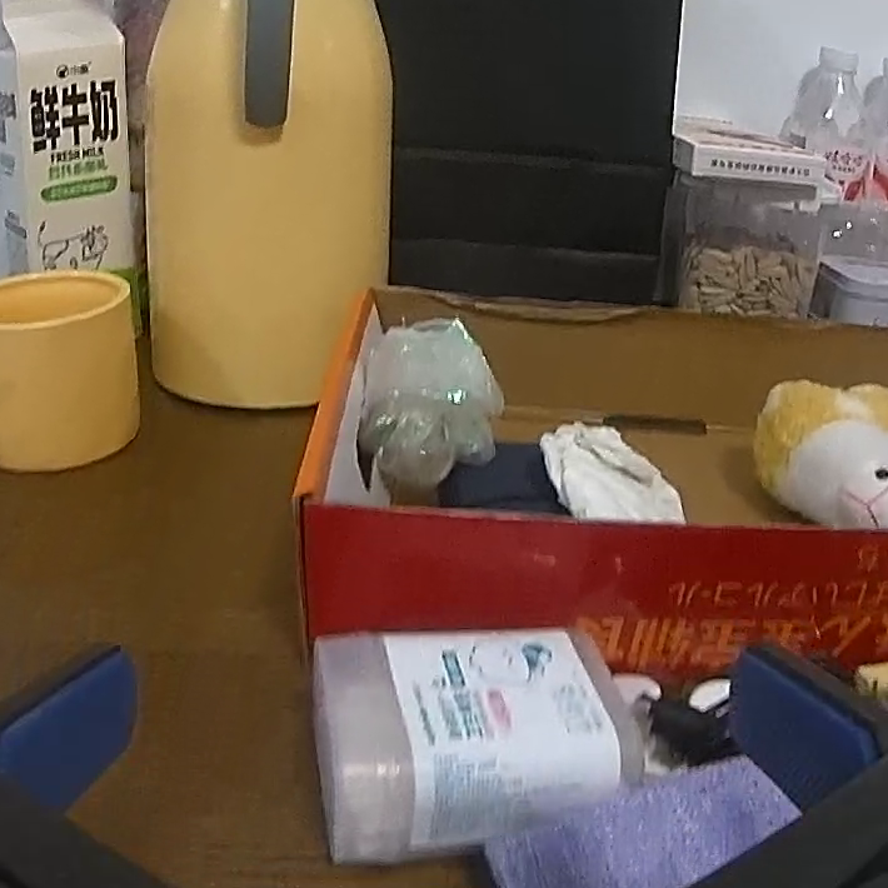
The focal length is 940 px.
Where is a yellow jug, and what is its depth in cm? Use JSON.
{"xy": [269, 73], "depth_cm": 41.1}
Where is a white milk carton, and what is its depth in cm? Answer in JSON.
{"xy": [61, 61], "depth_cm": 50.5}
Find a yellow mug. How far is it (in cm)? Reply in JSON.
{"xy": [40, 344], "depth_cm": 40.6}
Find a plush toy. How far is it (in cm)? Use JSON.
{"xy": [853, 457], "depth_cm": 36.7}
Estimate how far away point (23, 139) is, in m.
0.51
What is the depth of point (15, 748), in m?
0.10
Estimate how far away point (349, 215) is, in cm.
48.5
